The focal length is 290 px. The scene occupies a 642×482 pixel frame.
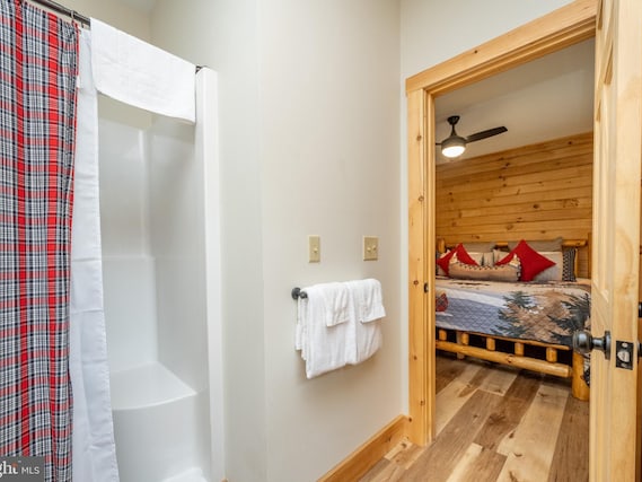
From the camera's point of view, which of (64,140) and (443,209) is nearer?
(64,140)

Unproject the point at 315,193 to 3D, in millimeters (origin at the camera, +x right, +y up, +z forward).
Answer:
(-22, 206, 1272)

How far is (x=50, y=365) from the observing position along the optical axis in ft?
2.99

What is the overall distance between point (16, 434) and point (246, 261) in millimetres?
809

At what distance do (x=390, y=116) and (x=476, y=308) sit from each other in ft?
6.19

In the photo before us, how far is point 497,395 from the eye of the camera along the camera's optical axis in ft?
7.33

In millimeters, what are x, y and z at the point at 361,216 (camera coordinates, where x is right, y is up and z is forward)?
(209, 126, 1483)

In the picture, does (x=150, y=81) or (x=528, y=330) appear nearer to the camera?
(x=150, y=81)

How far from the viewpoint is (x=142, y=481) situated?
4.28 ft

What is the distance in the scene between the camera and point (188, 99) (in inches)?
49.4

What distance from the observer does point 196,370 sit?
1397 millimetres

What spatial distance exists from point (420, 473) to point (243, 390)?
1027 millimetres

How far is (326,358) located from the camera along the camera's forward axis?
1.21 meters

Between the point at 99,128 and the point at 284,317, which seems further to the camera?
the point at 99,128

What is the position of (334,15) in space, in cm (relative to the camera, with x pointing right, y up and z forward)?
(6, 104, 134)

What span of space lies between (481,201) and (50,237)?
4.80 metres

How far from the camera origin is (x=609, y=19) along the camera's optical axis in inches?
30.1

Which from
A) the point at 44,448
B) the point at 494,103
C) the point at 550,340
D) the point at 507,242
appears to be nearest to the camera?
the point at 44,448

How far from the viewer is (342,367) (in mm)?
1379

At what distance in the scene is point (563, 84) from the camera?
95.8 inches

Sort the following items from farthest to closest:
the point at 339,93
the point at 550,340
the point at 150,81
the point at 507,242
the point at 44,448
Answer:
the point at 507,242, the point at 550,340, the point at 339,93, the point at 150,81, the point at 44,448

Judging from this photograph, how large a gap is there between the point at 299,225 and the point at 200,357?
0.77 meters

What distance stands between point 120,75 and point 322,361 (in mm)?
1314
